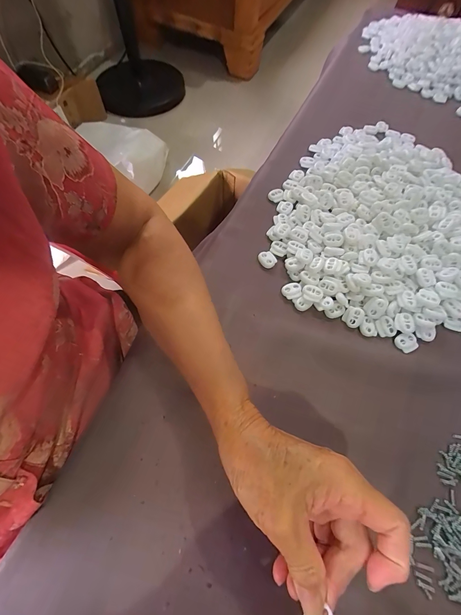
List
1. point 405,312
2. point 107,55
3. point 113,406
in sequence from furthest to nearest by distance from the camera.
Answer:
point 107,55
point 405,312
point 113,406

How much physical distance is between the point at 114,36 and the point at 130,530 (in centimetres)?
171.6

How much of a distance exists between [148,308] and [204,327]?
0.186 feet

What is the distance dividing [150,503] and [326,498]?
14.3 cm

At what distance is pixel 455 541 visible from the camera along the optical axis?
22.2cm

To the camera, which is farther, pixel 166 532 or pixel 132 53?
pixel 132 53

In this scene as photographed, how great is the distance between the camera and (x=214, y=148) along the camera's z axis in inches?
94.20

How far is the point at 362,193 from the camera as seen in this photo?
0.362m

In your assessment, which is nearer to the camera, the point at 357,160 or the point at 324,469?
the point at 324,469

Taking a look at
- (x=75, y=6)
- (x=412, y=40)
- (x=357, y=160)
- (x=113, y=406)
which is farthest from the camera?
(x=75, y=6)

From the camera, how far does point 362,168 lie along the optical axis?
386mm

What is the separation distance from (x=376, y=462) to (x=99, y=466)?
0.240 metres

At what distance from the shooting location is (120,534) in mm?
227

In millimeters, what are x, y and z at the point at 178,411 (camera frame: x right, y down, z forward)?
(-48, 95, 265)

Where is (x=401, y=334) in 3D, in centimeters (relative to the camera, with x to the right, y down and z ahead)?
(17.5, 2.8, 29.7)

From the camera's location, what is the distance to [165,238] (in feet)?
0.934

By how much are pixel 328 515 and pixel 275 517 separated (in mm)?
43

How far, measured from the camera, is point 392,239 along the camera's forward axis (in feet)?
1.084

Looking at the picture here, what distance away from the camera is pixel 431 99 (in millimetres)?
506

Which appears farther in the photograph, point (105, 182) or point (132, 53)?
point (132, 53)

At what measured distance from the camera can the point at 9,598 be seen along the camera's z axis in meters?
0.207

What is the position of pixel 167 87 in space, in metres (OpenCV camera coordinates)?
(-0.300, -1.045, 1.371)

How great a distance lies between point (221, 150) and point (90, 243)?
2.500m
